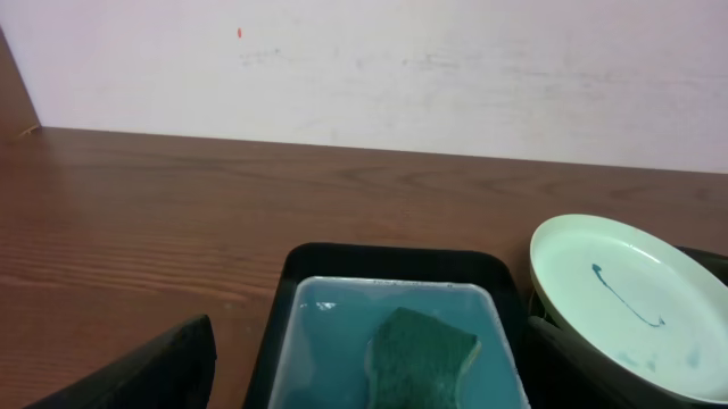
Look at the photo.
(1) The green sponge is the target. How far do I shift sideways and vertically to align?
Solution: To line the gripper up with the green sponge, it should move 3.9 centimeters right and 12.8 centimeters down.
